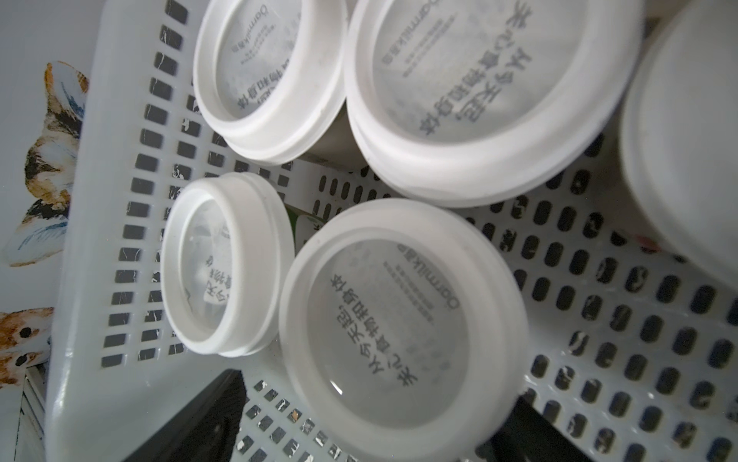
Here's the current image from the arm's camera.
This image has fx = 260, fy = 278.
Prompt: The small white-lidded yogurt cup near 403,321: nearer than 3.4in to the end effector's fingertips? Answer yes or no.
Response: yes

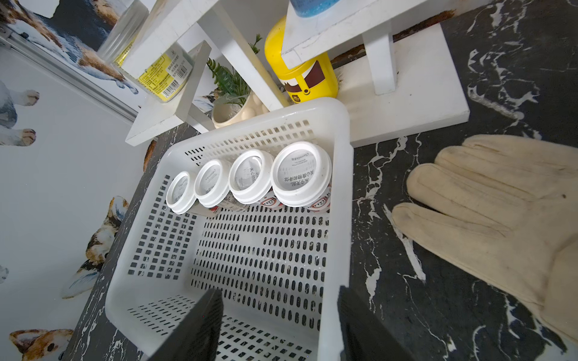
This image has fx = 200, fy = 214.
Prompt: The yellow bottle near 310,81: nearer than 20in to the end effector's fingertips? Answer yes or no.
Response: yes

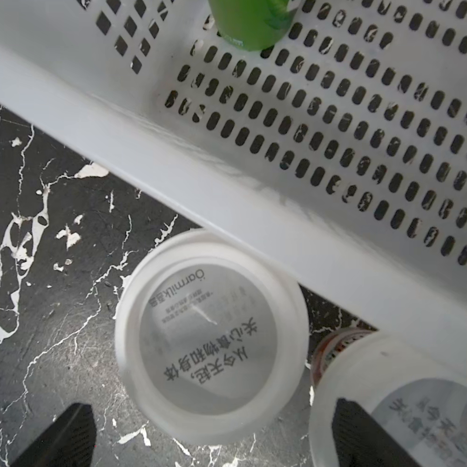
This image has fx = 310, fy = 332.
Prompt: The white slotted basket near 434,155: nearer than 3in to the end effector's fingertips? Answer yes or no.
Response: no

